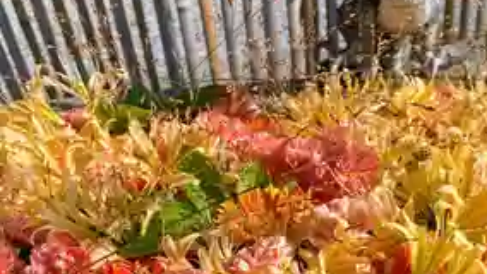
1. Give me the range from the camera to the orange chrysanthemum at (264, 213).
74.2 cm
